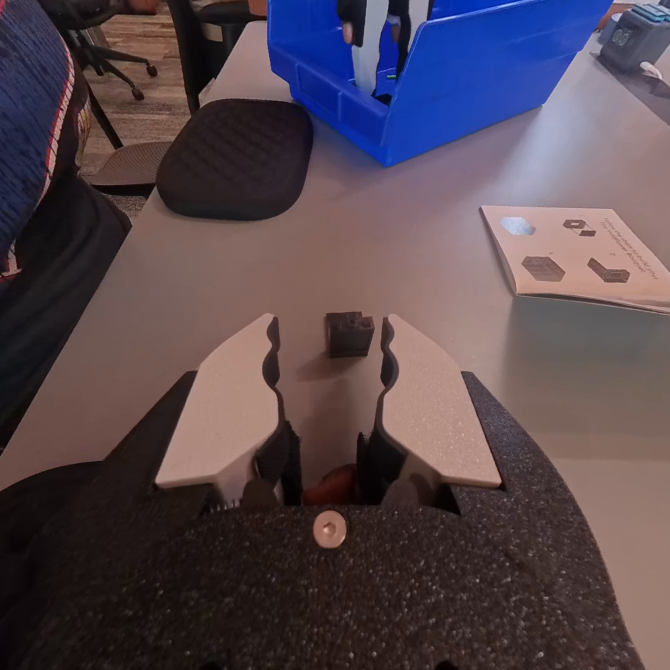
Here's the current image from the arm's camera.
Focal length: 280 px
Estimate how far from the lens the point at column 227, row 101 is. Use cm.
30.8 cm

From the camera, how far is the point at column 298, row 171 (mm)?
257 mm

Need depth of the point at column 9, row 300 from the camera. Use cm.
15.9 cm

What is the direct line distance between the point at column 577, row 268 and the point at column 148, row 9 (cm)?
463.8 cm

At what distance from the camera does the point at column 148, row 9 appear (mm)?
2833 mm

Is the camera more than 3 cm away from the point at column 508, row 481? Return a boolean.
true

